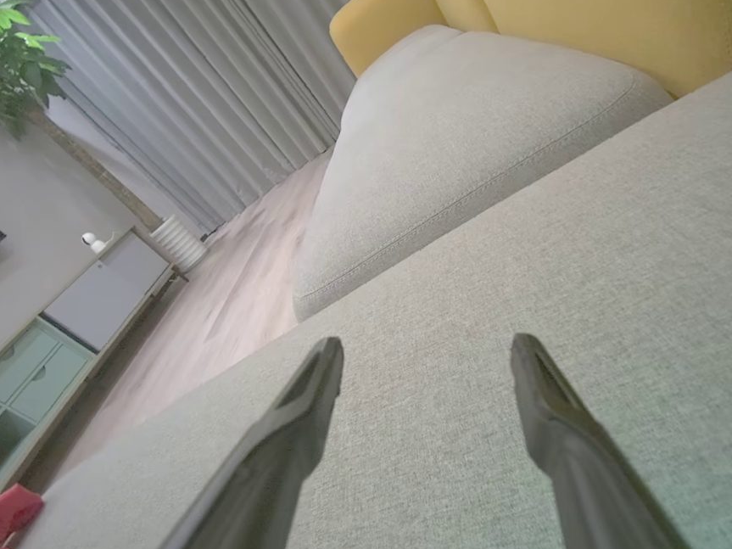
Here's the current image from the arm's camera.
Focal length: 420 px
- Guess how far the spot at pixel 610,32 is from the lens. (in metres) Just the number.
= 0.556
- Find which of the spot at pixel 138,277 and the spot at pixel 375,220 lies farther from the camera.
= spot at pixel 138,277
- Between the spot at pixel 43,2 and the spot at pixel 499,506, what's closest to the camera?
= spot at pixel 499,506
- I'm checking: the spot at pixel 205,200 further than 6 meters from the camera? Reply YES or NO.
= NO
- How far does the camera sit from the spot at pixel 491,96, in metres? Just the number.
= 0.606
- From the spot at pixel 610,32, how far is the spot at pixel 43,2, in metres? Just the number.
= 4.046
